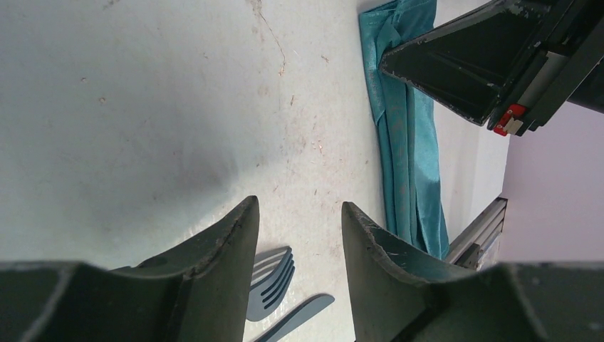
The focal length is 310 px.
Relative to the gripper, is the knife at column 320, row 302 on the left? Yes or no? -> No
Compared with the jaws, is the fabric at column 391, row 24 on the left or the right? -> Confirmed: right.
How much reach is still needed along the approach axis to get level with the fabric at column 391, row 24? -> About 5.3 in, forward only.
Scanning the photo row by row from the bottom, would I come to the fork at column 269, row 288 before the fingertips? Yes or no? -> Yes.
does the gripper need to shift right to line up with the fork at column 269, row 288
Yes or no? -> No
